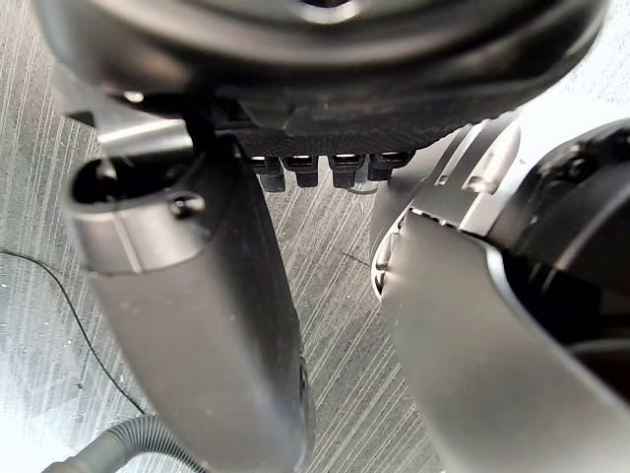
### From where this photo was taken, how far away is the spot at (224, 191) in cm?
5.3 centimetres

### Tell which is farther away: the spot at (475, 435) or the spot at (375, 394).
The spot at (375, 394)

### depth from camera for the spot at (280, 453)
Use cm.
7.8 centimetres

